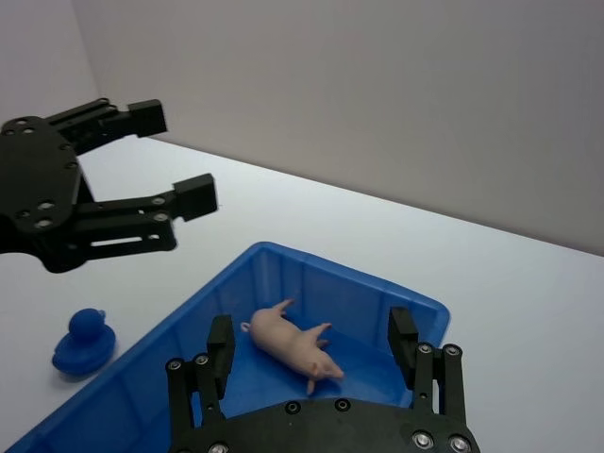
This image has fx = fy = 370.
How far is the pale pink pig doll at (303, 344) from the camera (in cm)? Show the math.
Actual size ≈ 8.6 cm
Opposite edges: (265, 309), (340, 378)
Size in pixels = √((340 - 265)² + (378 - 309)²) = 102 px
Depth = focal length · actual size / size in pixels = 370 · 8.6 / 102 = 31.2 cm
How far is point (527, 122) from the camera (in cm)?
41.9
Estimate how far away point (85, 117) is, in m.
0.195
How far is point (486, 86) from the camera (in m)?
0.424
